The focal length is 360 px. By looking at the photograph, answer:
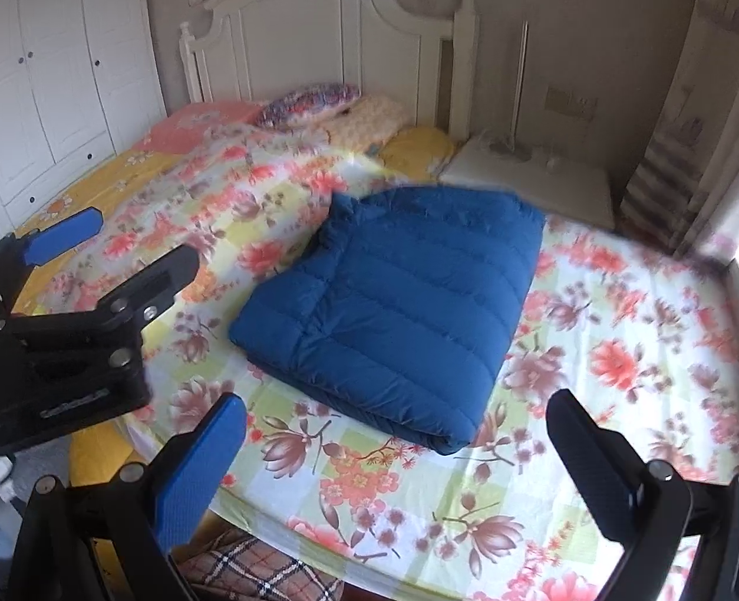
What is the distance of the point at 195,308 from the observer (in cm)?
49.2

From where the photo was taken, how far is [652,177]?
0.76 meters

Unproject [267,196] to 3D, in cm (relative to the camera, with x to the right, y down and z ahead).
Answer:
(-19.0, -18.9, 63.4)

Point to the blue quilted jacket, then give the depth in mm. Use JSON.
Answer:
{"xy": [393, 306], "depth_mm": 367}

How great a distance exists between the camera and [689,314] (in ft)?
1.45

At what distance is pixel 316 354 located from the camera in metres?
0.35

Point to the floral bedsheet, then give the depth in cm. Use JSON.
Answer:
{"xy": [634, 330], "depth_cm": 43.6}

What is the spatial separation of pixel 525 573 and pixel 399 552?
5.04 inches

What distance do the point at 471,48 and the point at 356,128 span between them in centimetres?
48.9

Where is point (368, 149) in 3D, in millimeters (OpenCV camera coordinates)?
(-10, -468, 1064)

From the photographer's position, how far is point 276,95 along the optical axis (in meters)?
1.48

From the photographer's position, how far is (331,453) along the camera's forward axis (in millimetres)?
363

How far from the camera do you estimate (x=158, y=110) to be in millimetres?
1859

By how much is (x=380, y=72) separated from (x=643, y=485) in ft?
4.80

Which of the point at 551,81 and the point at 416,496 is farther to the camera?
the point at 551,81

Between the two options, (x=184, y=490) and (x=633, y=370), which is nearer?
(x=184, y=490)

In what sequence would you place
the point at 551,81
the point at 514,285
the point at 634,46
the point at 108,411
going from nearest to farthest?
the point at 108,411
the point at 514,285
the point at 634,46
the point at 551,81

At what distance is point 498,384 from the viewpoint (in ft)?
1.32

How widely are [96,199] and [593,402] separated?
5.707 ft
